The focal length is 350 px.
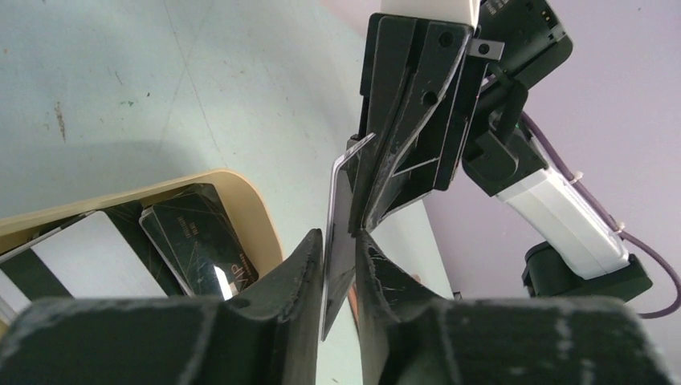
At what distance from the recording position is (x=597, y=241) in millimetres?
357

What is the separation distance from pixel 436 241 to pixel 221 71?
30.83 inches

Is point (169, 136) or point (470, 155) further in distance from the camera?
point (470, 155)

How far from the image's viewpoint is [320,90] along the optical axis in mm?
527

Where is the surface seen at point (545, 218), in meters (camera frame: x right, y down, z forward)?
(0.205, 0.025, 0.346)

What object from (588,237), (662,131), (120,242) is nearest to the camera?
(120,242)

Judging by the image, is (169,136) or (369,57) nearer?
(369,57)

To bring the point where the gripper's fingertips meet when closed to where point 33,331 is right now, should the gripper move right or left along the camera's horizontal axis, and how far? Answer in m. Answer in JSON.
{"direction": "left", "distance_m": 0.027}

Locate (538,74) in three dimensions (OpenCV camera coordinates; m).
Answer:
(0.153, -0.093, 0.266)

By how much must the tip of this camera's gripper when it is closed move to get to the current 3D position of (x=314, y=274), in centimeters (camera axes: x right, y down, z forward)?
(-0.6, 0.5, -5.1)

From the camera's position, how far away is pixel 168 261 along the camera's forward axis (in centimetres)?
20.5

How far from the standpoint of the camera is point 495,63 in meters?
0.256

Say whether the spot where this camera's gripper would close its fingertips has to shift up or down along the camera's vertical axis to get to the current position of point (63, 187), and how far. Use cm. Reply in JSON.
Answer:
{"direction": "up", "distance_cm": 2.1}

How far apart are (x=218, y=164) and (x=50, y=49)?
129 millimetres

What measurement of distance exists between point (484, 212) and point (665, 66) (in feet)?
1.562

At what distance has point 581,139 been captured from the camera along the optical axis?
0.794 metres

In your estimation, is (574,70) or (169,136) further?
(574,70)

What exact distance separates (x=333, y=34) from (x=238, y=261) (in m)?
0.539

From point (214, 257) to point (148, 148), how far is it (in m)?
0.089

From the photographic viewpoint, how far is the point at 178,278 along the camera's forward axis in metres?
0.209

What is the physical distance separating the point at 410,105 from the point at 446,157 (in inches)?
2.02

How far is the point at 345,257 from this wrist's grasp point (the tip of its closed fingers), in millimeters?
24

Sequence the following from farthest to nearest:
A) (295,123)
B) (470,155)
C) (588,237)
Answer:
(295,123) > (588,237) > (470,155)

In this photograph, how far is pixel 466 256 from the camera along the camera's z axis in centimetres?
94.5

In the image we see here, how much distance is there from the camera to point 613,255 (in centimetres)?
36.3

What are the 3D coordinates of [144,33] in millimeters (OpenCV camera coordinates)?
(-154, -125, 265)

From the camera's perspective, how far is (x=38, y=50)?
19.6 cm
